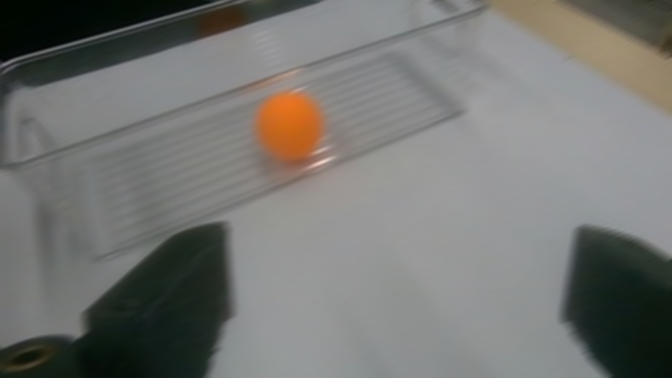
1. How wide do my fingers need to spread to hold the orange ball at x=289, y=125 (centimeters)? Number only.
3.6
